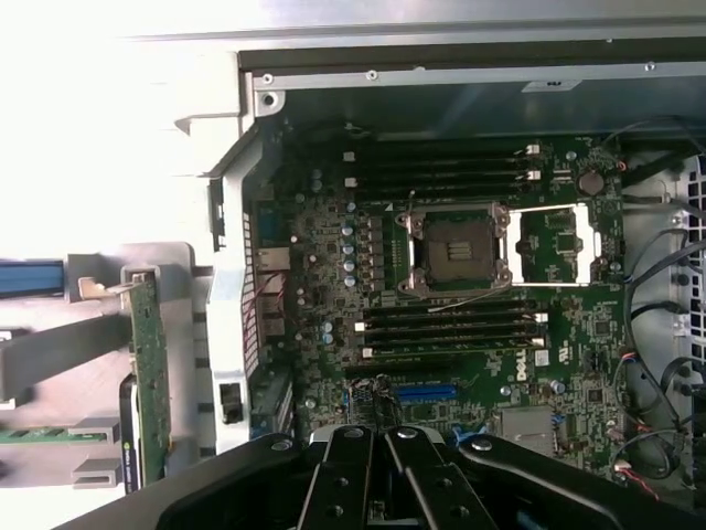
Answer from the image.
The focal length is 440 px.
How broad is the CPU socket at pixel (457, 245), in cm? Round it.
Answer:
About 8 centimetres.
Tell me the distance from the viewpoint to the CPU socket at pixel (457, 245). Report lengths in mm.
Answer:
359 millimetres.
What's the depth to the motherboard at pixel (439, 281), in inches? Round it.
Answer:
Somewhere near 14 inches.
